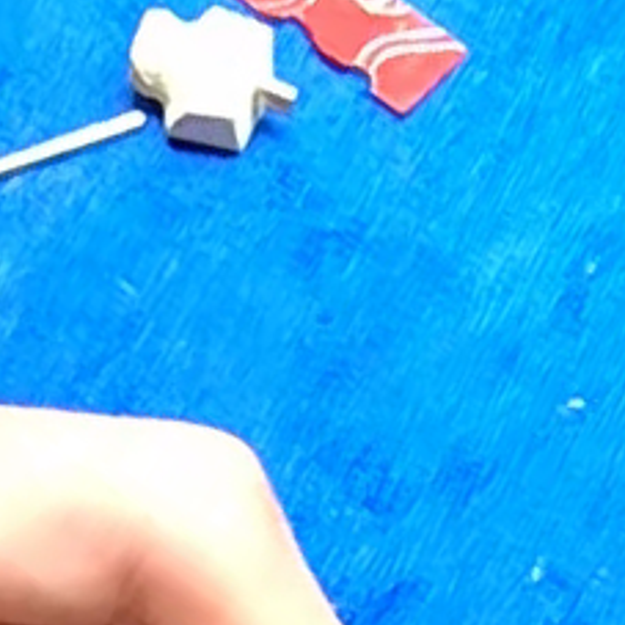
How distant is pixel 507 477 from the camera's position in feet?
0.665

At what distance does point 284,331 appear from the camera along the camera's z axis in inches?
8.42

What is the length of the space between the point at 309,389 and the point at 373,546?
0.025 m

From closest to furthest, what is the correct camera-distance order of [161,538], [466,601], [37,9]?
[161,538] → [466,601] → [37,9]

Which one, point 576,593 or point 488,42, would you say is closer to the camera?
point 576,593

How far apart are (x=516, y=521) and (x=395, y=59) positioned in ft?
0.243

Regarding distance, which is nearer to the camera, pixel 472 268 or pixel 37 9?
pixel 472 268

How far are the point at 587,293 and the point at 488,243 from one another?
0.016 m

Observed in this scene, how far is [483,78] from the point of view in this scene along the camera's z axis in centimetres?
23.3

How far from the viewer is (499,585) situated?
0.195 meters

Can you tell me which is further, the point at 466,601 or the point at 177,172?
the point at 177,172

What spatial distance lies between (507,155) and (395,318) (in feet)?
0.102

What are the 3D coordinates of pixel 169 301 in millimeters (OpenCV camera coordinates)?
(-20, -1, 216)

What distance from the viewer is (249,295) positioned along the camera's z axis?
0.217 m

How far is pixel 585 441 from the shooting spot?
205mm

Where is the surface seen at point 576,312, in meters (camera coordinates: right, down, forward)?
(0.037, 0.000, 0.215)

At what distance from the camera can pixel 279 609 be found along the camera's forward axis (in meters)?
0.130

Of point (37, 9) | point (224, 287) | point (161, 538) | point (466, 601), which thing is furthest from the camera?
point (37, 9)

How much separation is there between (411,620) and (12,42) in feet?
0.357

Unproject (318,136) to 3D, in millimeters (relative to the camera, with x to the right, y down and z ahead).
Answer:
(1, -26, 230)

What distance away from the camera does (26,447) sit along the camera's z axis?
0.132m

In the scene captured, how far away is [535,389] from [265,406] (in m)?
0.037

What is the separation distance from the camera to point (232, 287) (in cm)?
21.7
